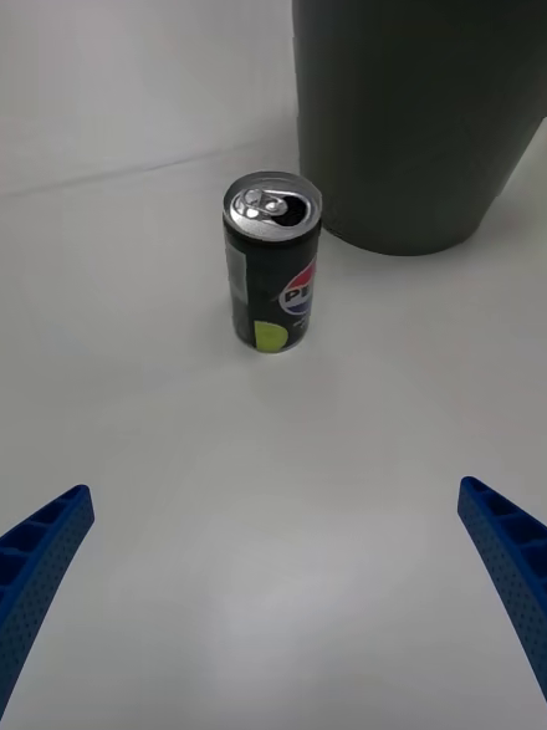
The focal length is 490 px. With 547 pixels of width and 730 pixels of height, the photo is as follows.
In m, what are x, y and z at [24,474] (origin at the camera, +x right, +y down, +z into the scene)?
(-0.143, 0.063, 0.280)

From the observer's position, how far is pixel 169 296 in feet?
1.139

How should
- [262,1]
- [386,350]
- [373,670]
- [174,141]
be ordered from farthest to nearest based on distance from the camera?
[262,1] → [174,141] → [386,350] → [373,670]

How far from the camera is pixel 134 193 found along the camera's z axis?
0.401m

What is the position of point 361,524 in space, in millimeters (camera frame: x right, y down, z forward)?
(48, 87, 267)

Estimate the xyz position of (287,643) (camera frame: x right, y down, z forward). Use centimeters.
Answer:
(0.7, 13.5, 23.7)

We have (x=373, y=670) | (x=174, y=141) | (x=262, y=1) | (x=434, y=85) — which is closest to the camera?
(x=373, y=670)

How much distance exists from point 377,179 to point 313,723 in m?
0.306

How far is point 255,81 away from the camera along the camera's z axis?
48.8 centimetres

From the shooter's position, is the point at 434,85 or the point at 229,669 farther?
the point at 434,85

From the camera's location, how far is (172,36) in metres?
0.529

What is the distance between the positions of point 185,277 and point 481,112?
0.215 metres

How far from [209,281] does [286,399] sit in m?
0.110

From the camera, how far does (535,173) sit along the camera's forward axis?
0.422 meters

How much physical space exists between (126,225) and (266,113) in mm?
187

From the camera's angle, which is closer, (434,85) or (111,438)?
(434,85)

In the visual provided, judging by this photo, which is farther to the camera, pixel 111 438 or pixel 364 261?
pixel 364 261

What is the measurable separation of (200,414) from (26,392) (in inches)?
4.40

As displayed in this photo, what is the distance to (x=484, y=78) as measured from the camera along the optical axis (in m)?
0.244

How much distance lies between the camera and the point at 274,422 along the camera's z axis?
0.298 m

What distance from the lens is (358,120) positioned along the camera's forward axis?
11.60 inches

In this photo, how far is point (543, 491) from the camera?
275 millimetres

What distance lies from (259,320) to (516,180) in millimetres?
284
